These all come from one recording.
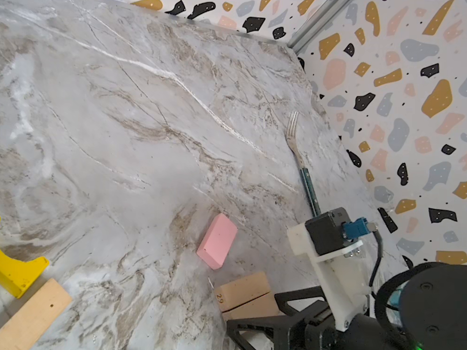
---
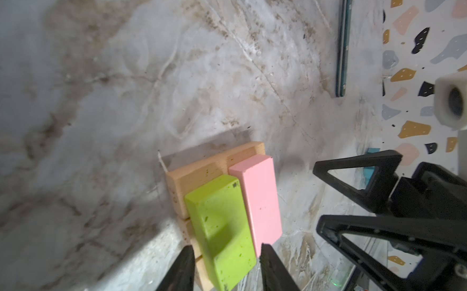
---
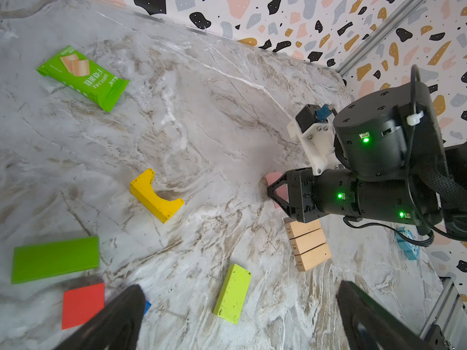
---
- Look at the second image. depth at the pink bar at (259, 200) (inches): 5
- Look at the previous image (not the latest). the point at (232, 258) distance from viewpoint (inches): 4
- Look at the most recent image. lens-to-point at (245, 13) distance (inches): 18
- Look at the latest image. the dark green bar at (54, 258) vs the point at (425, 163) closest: point at (425, 163)
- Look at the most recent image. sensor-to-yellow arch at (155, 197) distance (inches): 9
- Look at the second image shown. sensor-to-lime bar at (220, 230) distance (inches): 4
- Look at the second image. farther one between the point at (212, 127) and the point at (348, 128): point at (348, 128)
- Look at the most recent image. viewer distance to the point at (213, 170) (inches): 13
